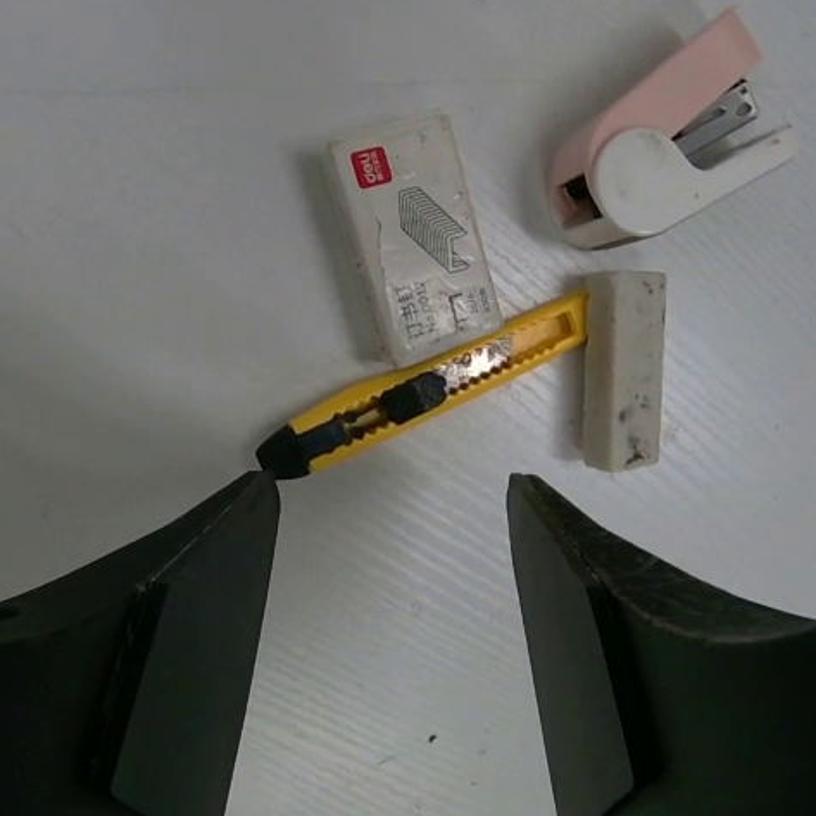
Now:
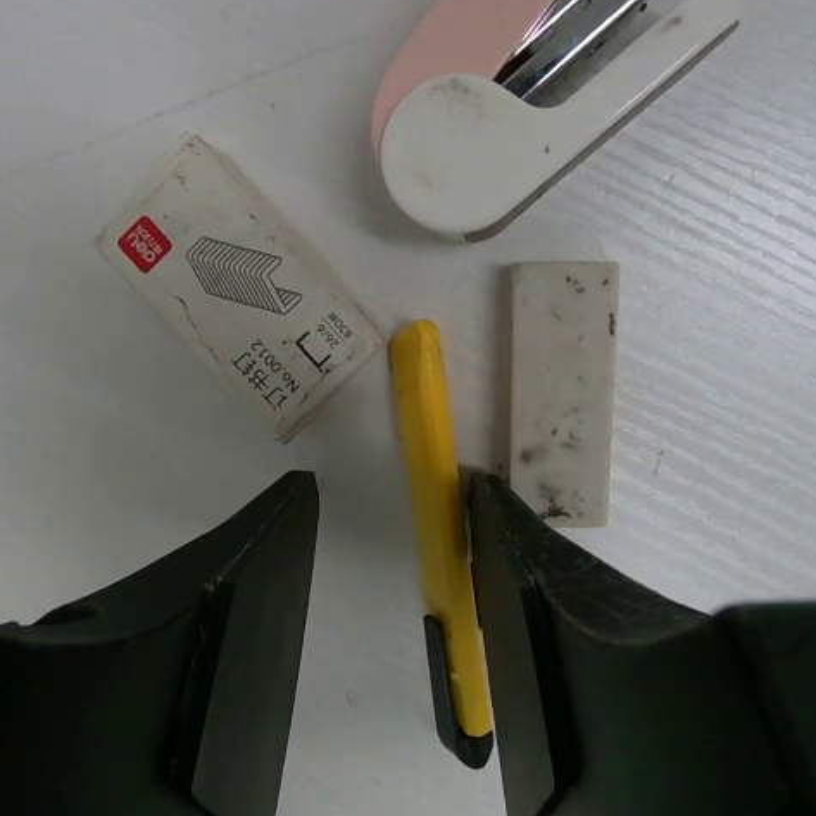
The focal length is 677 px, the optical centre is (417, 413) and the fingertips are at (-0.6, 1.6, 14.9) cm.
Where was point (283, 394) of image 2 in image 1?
[422, 330]
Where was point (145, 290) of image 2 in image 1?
[354, 200]
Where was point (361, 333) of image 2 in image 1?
[494, 311]
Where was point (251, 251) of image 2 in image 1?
[447, 215]
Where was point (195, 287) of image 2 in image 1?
[394, 218]
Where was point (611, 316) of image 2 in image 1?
[663, 311]
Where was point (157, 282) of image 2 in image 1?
[367, 199]
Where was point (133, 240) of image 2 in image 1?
[364, 159]
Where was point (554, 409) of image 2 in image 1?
[637, 379]
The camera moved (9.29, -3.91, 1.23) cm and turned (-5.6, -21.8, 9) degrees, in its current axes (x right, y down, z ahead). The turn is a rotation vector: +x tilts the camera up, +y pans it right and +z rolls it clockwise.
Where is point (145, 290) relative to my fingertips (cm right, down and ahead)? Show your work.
Match in image 1: (354, 200)
Lens distortion: small
Without the rotation = (354, 200) rotated by (5.6, 21.8, -9) degrees = (578, 109)
Disparity in x = 578 − 145 = 433 px
Pixels from centre = 578 − 417 = 161 px
Depth = (focal length × move right − pixels from centre × move ahead) / disparity = (677 × 9.29 − 161 × 1.23) / 433 = (6289.33 − 198.03) / 433 = 6091.3 / 433 = 14.1 cm
Right of the camera = (x − centre x) × depth / focal length = (145 − 417) × 14.1 / 677 = -5.7 cm
Down from the camera = (y − centre y) × depth / focal length = (290 − 413) × 14.1 / 677 = -2.6 cm
From the fingertips = (right, down, depth) − fingertips = (-5.7, -2.6, 14.1) − (-0.6, 1.6, 14.9) = (-5.1, -4.2, -0.8) cm
Between the fingers? no
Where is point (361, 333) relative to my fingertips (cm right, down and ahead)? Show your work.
Match in image 1: (494, 311)
Lens distortion: small
Without the rotation = (494, 311) rotated by (5.6, 21.8, -9) degrees = (759, 189)
Disparity in x = 759 − 361 = 398 px
Pixels from centre = 759 − 417 = 342 px
Depth = (focal length × move right − pixels from centre × move ahead) / disparity = (677 × 9.29 − 342 × 1.23) / 398 = (6289.33 − 420.66) / 398 = 5868.67 / 398 = 14.7 cm
Right of the camera = (x − centre x) × depth / focal length = (361 − 417) × 14.7 / 677 = -1.2 cm
Down from the camera = (y − centre y) × depth / focal length = (333 − 413) × 14.7 / 677 = -1.7 cm
From the fingertips = (right, down, depth) − fingertips = (-1.2, -1.7, 14.7) − (-0.6, 1.6, 14.9) = (-0.6, -3.3, -0.2) cm
Between the fingers? no
